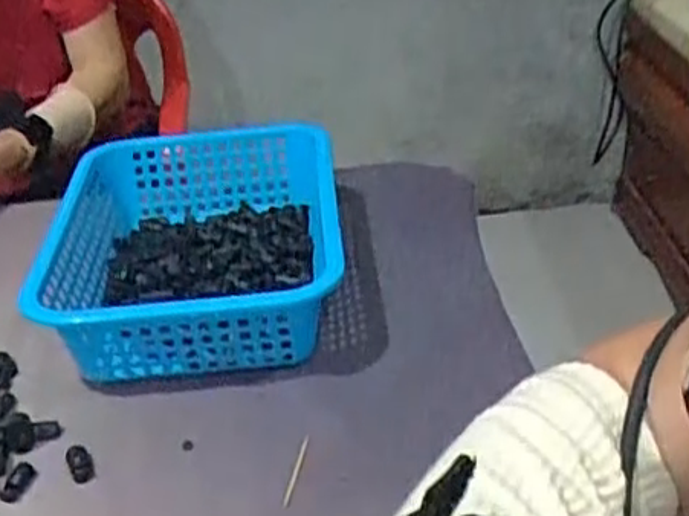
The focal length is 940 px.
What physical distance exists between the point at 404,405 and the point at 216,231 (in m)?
0.23

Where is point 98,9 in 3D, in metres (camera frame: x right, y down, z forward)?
(-0.285, -0.288, 1.088)

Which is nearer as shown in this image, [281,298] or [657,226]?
[281,298]

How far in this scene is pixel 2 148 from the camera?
0.94 meters

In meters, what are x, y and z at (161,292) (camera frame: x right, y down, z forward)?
(-0.144, 0.027, 0.737)

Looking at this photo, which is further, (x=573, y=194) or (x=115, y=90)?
(x=573, y=194)

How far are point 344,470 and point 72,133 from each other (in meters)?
0.64

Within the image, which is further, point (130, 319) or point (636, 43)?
point (636, 43)

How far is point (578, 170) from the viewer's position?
1.96 metres

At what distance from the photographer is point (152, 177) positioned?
34.06 inches

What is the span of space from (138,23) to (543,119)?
45.98 inches

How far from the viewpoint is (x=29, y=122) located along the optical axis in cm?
93.5

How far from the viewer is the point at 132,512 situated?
56.2cm

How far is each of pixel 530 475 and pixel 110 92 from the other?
0.92 m

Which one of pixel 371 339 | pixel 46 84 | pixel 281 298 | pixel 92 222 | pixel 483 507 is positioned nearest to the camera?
pixel 483 507

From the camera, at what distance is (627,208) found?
1904 mm

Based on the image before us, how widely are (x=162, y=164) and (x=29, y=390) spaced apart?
27.4 centimetres

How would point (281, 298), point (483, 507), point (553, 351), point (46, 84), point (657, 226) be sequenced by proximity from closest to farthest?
point (483, 507) < point (281, 298) < point (46, 84) < point (657, 226) < point (553, 351)

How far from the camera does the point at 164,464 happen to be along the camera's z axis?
1.958ft

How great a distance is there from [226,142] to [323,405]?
30.7 centimetres

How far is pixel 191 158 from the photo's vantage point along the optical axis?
2.840 feet

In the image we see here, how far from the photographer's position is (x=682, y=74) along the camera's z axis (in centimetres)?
163.0

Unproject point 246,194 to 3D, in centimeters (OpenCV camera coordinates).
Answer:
(-9.2, -5.9, 88.0)
